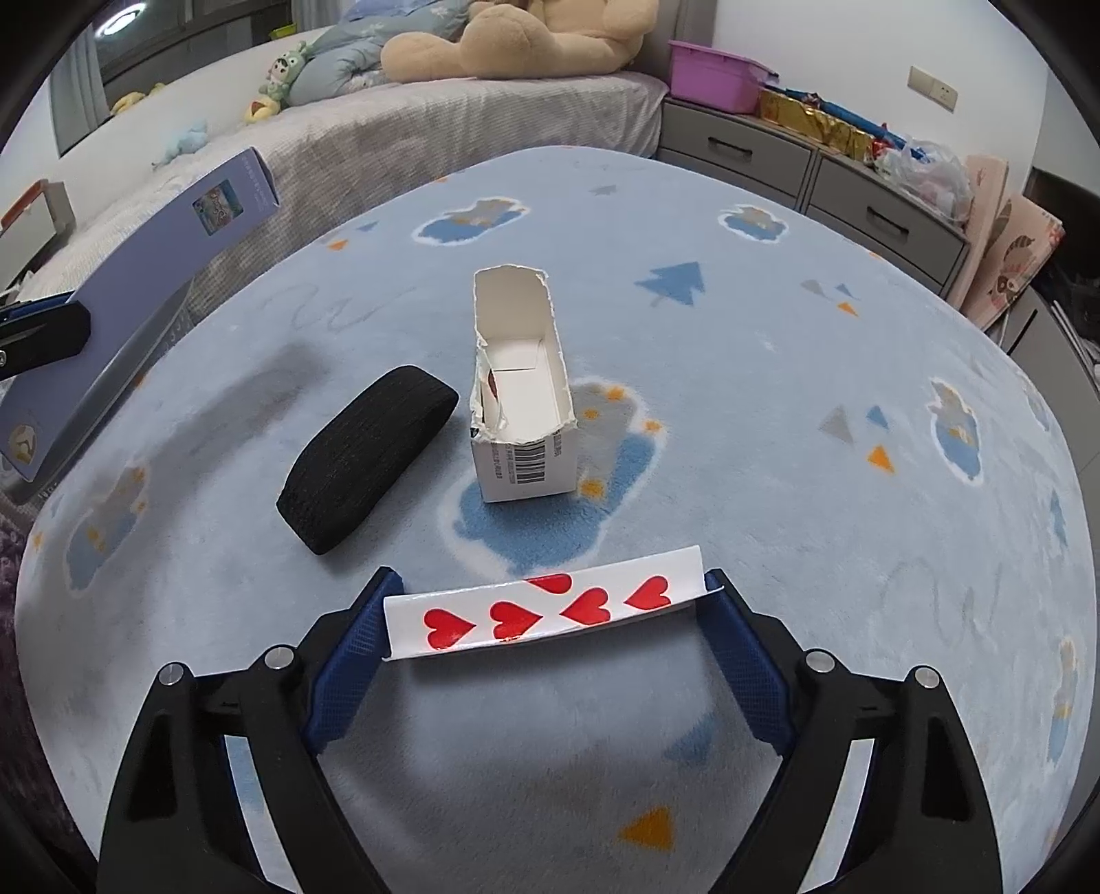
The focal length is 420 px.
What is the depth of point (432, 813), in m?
0.080
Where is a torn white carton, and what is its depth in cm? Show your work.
Location: (523, 393)
Edge pixels: (472, 386), (567, 377)
Span in pixels = √((567 − 472)² + (386 − 377)²) = 95 px
Actual span ≈ 2.6 cm
Distance from the camera = focal length × actual span / span in pixels = 420 × 2.6 / 95 = 11.5 cm
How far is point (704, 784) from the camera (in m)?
0.085
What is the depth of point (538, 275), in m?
0.145
